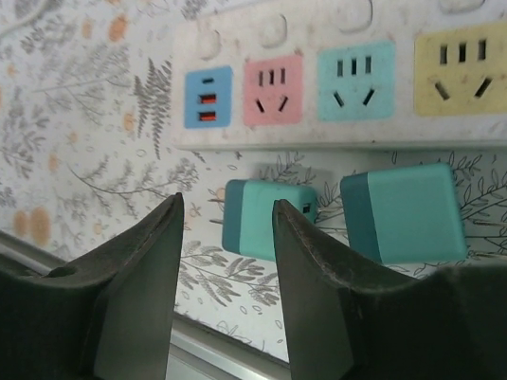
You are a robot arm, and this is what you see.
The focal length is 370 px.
Would a leftward sideways sweep of the gripper, in the camera's view, be the direction that could clip the white power strip?
Answer:
no
Say the white power strip is blown rightward. Does it drift toward the edge or the middle of the image?
Answer:
the edge
